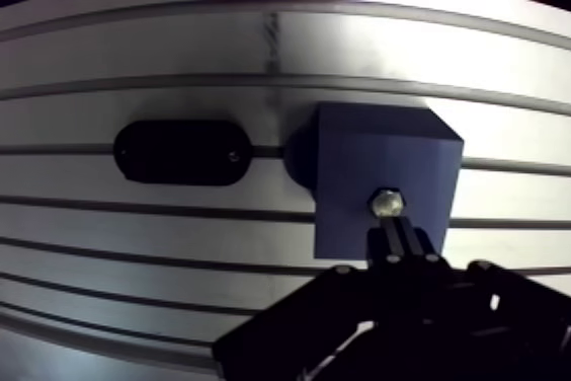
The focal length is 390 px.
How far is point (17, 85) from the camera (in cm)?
23.4
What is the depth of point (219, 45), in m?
0.231
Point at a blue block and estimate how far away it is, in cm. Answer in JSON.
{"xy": [391, 147], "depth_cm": 19.0}
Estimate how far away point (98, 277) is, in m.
0.316
